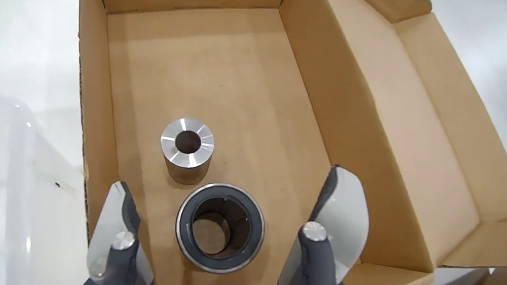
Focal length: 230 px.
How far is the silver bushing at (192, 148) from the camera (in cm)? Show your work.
Physical size ≈ 3.6 cm
Endpoints: (164, 158), (214, 142)
Size in the image = √((214 − 164)² + (158 − 142)²) = 52 px
Depth = focal length × physical size / size in the image = 230 × 3.6 / 52 = 15.9 cm
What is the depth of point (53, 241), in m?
0.179
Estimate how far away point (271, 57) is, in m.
0.250
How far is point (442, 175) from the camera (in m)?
0.217
